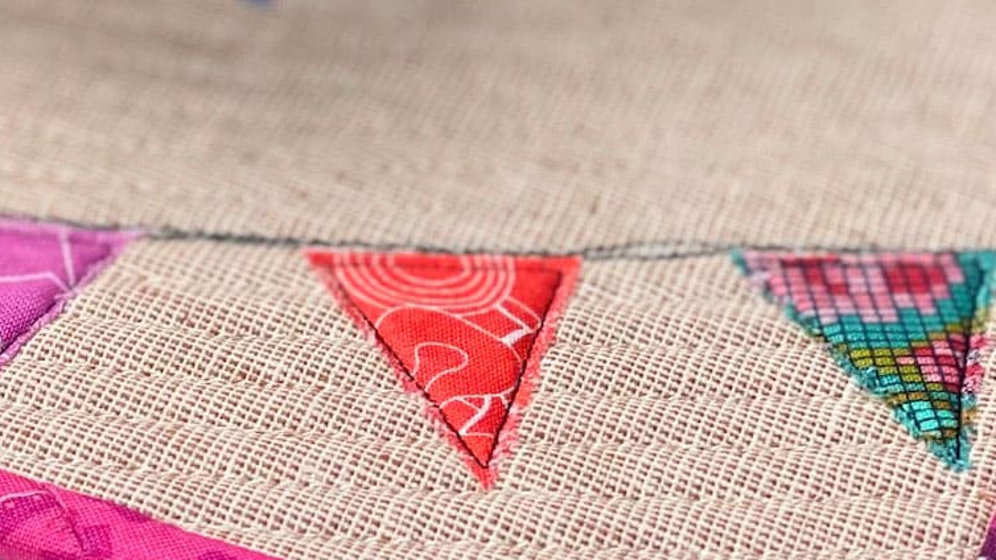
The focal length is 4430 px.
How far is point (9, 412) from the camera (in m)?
0.42
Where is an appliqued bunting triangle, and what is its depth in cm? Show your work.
Location: (459, 333)
Endpoints: (312, 250), (531, 394)
Span in pixels = √((531 − 312)² + (394 − 250)²) = 262 px
Actual span ≈ 2.6 cm
Depth = focal length × actual span / span in pixels = 4430 × 2.6 / 262 = 44.0 cm
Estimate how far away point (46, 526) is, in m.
0.41
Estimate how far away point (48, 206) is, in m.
0.45
